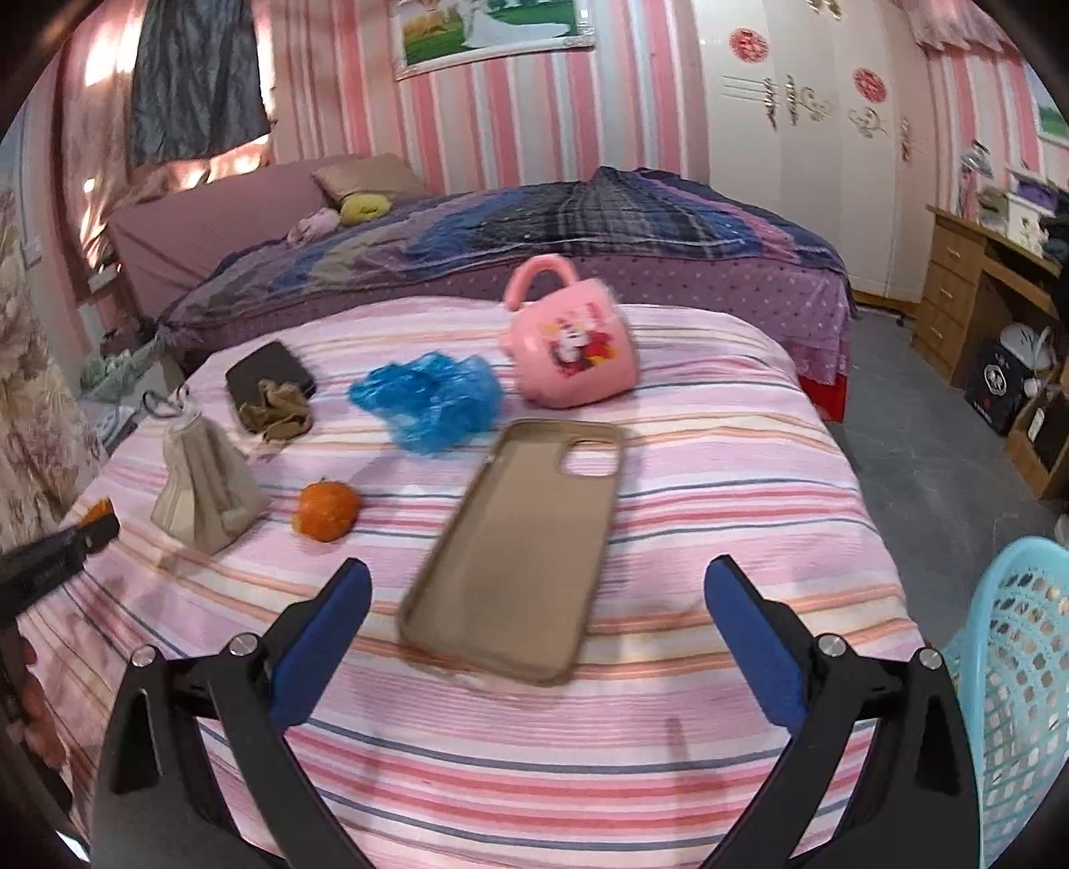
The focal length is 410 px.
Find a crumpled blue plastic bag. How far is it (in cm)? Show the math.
Pixel: (431, 398)
Opposite edges: (379, 418), (500, 384)
Size in the image = √((500 − 379)² + (418 − 384)²) = 126 px
Actual size ≈ 7.5 cm
Depth = focal length × actual size ÷ size in the image = 410 × 7.5 ÷ 126 = 24.4 cm
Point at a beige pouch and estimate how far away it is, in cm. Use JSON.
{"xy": [203, 480], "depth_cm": 18.2}
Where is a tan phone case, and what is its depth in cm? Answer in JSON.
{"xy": [521, 551], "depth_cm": 18.3}
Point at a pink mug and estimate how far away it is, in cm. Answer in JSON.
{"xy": [572, 351], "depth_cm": 23.5}
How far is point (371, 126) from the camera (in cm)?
214.0
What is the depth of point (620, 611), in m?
0.155
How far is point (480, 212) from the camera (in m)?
1.056
